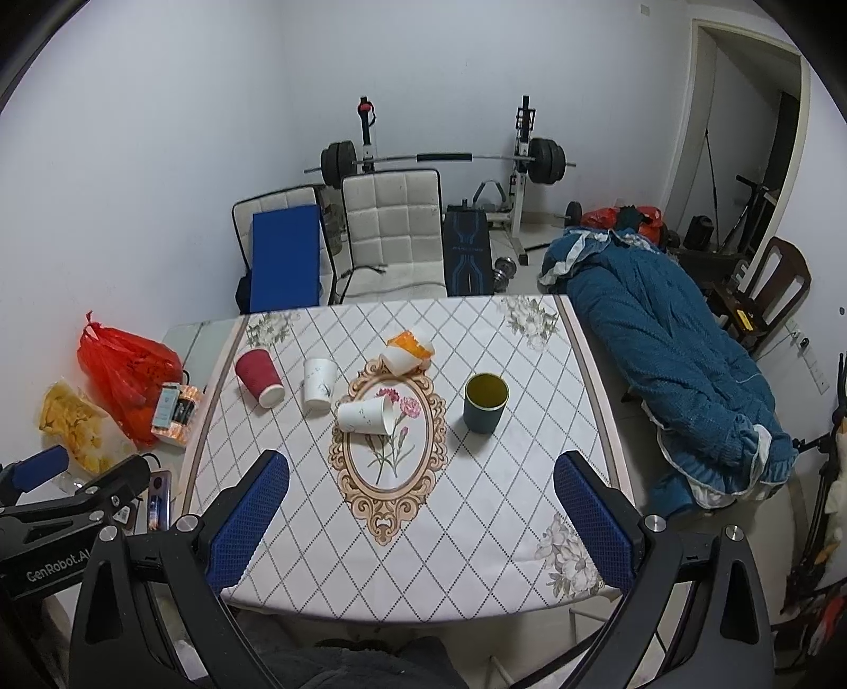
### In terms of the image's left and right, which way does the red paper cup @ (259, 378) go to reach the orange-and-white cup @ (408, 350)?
right

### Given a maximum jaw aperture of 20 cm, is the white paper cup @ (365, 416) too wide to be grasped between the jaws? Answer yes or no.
no

